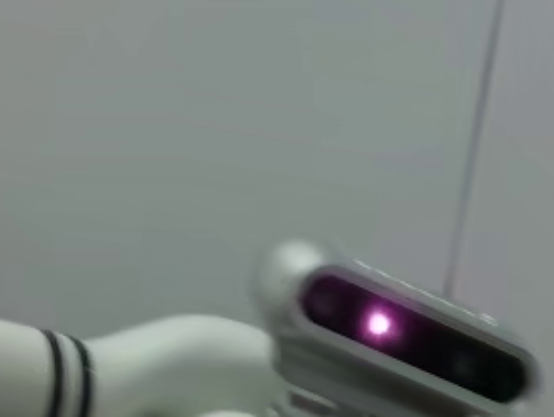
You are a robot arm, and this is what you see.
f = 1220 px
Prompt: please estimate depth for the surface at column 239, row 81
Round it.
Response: 74 centimetres

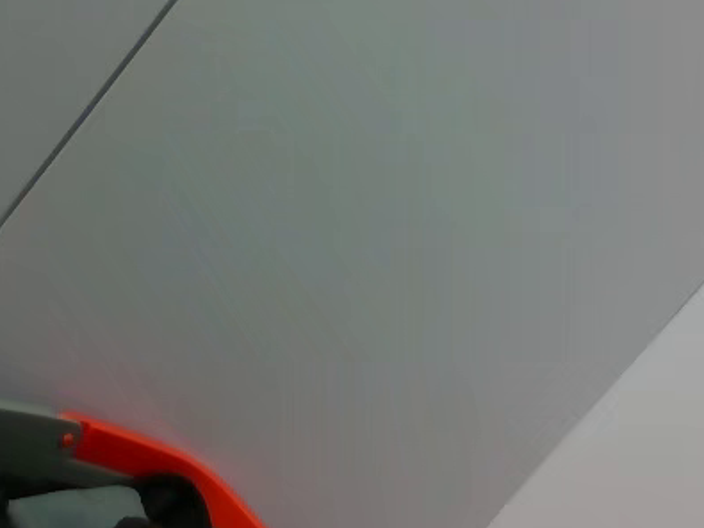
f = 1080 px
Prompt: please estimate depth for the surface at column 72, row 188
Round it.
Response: 62 centimetres

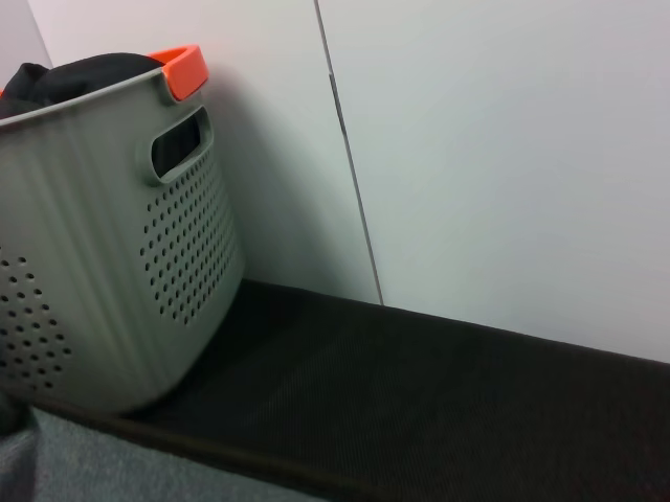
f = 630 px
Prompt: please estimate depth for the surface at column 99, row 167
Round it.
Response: 39 centimetres

